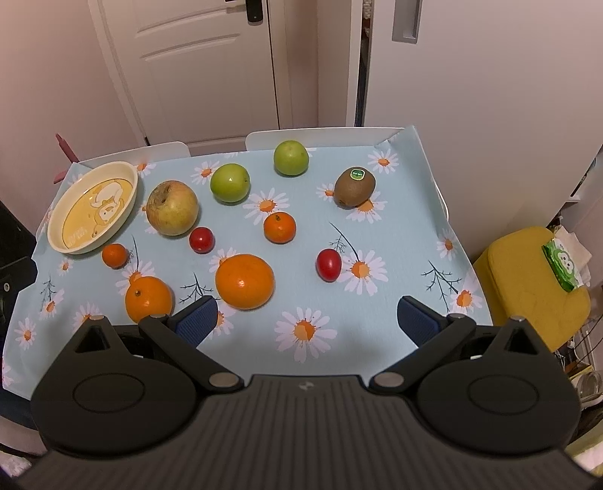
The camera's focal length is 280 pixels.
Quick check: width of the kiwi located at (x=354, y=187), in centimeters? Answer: Best guess: 4.9 centimeters.
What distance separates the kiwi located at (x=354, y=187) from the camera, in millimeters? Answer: That's 360 millimeters.
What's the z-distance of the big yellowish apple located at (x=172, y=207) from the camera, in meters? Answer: 0.319 meters or so.
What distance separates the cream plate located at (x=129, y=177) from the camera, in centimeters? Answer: Roughly 41.7 centimeters.
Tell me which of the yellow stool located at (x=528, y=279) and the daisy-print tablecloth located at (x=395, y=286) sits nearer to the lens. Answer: The daisy-print tablecloth is closest.
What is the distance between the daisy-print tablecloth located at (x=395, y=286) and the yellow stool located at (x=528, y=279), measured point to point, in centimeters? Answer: Estimated: 64.1 centimeters.
